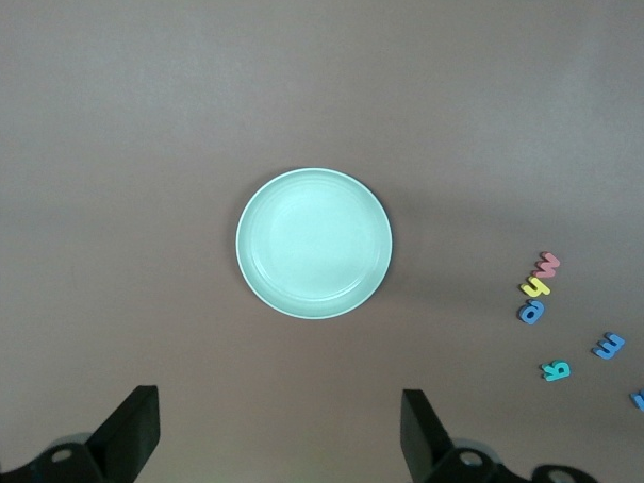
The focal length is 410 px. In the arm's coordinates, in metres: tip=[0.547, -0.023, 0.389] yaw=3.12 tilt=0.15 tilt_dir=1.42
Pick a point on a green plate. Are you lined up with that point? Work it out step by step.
Green plate: at (314, 232)
Spot straight below the gripper: (304, 231)
Offset right in the picture ≈ 0.013 m
Offset up in the picture ≈ -0.002 m
Picture right, in the arm's axes = (cos(yaw), sin(yaw)) = (cos(3.12), sin(3.12)) = (-1.000, 0.022)
Picture up, in the arm's axes = (-sin(yaw), cos(yaw)) = (-0.022, -1.000)
Move = offset right · picture right + offset up · picture up = 0.013 · (-1.000, 0.022) + (-0.002) · (-0.022, -1.000) = (-0.013, 0.002) m
Target = tip + move = (0.547, -0.023) + (-0.013, 0.002) = (0.534, -0.021) m
Length of the move = √((-0.013)² + 0.002²) = 0.013 m
Lined up (within 0.02 m)? 0.013 < 0.02, so yes
